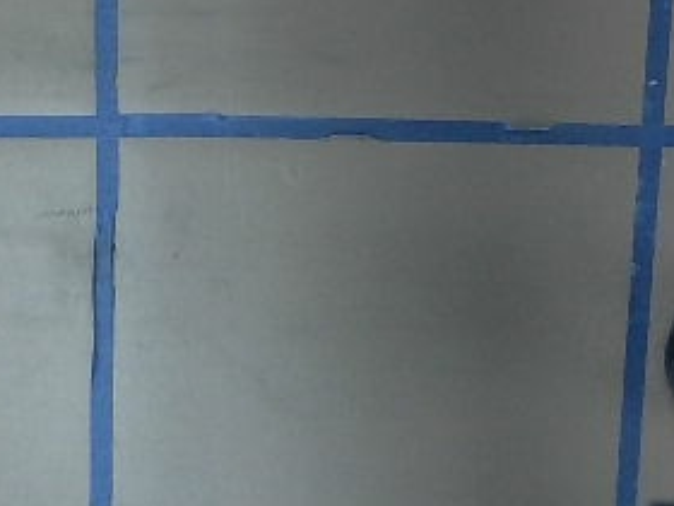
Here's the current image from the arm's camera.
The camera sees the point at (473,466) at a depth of twenty-one inches.
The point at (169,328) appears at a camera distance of twenty inches.
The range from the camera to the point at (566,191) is twenty inches.
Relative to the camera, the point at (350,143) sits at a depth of nineteen inches.
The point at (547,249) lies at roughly twenty inches from the camera.
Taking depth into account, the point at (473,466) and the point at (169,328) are six inches apart.
